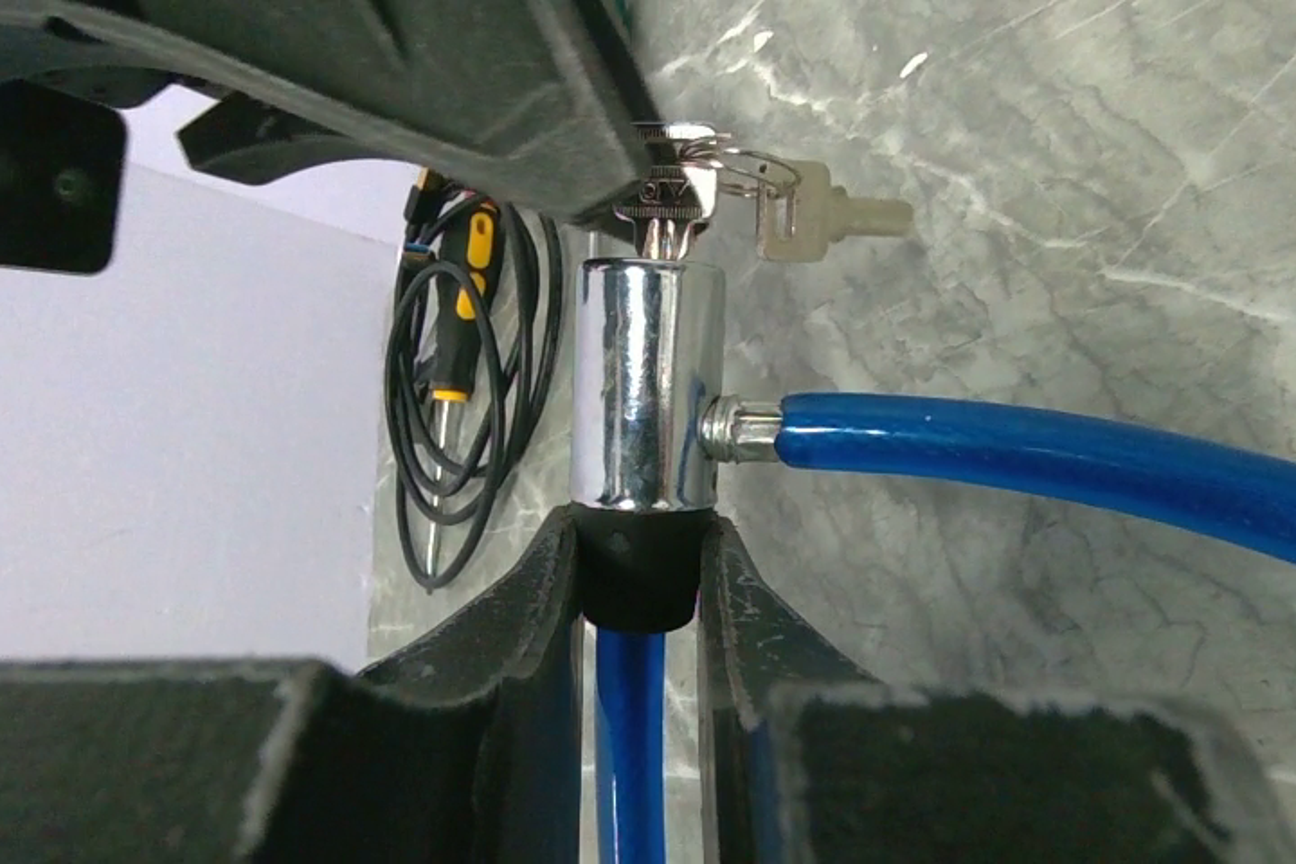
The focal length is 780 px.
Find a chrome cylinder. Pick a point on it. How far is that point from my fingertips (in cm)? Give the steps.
Where the fingertips would meet: at (653, 528), depth: about 14.9 cm
Chrome cylinder: at (647, 373), depth: about 11.9 cm
Ahead = object depth - fingertip depth = 11.9 - 14.9 = -3.0 cm
Right of the fingertips: about 0.0 cm
Down from the fingertips: about -2.7 cm
Straight-line distance = sqrt(ahead^2 + right^2 + down^2) = sqrt((-3.0)^2 + 0.0^2 + (-2.7)^2) = 4.0 cm
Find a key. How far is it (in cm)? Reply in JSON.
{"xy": [812, 216], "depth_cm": 14.7}
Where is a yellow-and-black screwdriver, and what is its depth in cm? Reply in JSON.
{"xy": [467, 243], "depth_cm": 38.9}
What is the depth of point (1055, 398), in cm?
14.8
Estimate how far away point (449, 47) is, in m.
0.109
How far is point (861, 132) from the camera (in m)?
0.206
